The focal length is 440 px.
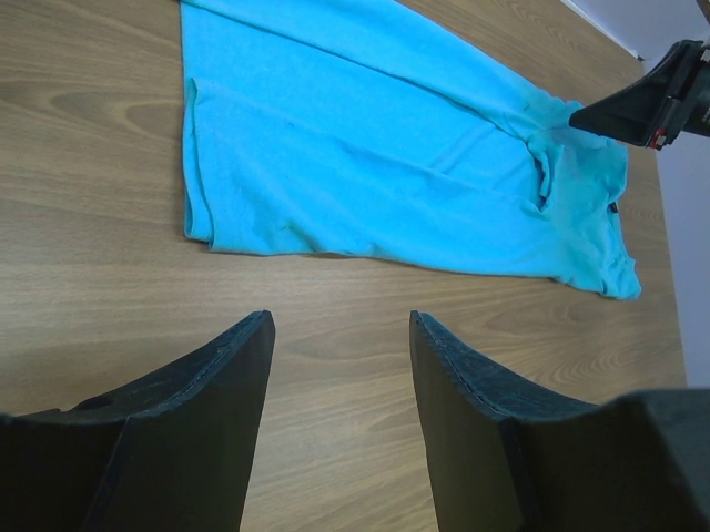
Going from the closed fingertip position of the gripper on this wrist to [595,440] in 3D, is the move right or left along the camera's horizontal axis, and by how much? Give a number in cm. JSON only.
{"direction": "right", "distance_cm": 2.9}

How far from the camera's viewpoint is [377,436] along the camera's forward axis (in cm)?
33.0

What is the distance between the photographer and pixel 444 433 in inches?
3.87

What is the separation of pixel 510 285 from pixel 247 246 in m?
0.294

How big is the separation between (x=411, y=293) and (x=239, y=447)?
0.270 m

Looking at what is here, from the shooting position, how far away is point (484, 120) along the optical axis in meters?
0.458

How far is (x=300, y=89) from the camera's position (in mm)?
326

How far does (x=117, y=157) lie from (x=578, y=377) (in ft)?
1.705

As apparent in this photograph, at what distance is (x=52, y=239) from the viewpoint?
22.3 centimetres

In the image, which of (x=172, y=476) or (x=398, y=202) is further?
(x=398, y=202)

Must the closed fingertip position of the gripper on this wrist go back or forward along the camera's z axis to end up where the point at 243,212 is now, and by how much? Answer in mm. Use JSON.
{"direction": "forward", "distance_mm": 128}

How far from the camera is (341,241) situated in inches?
12.30

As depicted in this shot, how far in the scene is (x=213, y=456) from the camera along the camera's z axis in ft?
0.300

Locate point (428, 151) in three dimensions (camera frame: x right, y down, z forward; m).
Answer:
(0.065, -0.112, 0.401)

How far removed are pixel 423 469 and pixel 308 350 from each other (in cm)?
14.6

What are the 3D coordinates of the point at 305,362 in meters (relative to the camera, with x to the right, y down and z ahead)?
(-0.036, 0.063, 0.301)

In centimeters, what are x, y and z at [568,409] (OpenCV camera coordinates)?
(3.2, 2.1, 6.5)

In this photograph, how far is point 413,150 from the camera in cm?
38.9

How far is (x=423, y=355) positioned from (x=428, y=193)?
28.4 cm

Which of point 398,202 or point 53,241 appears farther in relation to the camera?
point 398,202

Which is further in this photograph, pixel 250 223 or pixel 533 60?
pixel 533 60

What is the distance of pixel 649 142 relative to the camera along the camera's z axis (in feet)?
1.446

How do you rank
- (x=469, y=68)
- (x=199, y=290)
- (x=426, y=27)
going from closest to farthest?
1. (x=199, y=290)
2. (x=426, y=27)
3. (x=469, y=68)

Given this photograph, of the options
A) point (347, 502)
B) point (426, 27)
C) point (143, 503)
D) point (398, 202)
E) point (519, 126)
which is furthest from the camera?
point (519, 126)

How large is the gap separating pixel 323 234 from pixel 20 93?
0.183 m

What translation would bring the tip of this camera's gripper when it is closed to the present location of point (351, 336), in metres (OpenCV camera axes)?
(0.001, 0.032, 0.177)

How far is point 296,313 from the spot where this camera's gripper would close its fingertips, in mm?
157
